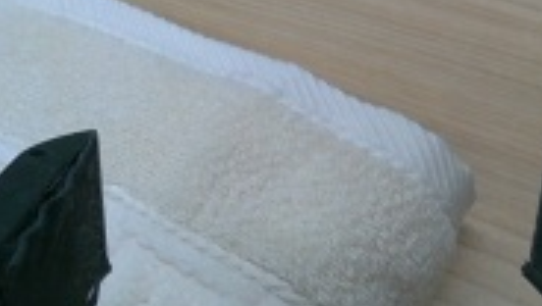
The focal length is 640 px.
Input: What distance is there between the surface at [142, 42] and the surface at [83, 301]? Use cm. Roughly is fine.
Output: ~10 centimetres
Input: What's the spatial distance between the surface at [460, 154] and the surface at [25, 283]? Use cm. Roughly is fine.
Output: ~14 centimetres
Input: From the camera, how far is the surface at [460, 154]? Use cm. Roughly is fine.
Output: ~19 centimetres
Input: how far apart the surface at [210, 254] and the surface at [234, 289]
Use cm. Roughly is fine.
Output: ~1 centimetre
Input: How far does the camera sit from the surface at [142, 42]? Use cm. Roughly is fine.
Output: ~17 centimetres
Input: Judge whether the surface at [83, 301] lies more than 20 centimetres away from the camera. Reply YES or NO.
Output: NO
Input: which of the surface at [25, 283] and the surface at [234, 289] does the camera see from farther away
Output: the surface at [234, 289]
